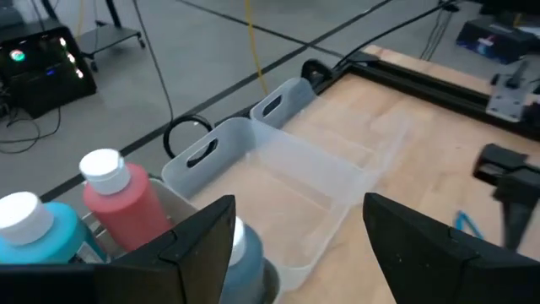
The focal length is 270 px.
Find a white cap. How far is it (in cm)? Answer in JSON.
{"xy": [27, 219], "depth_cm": 17.1}
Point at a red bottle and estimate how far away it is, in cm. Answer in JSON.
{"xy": [119, 194], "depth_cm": 21.1}
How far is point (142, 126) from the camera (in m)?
1.82
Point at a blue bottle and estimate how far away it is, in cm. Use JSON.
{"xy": [45, 236], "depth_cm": 18.5}
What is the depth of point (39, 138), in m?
1.72
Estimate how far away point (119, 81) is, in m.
2.22
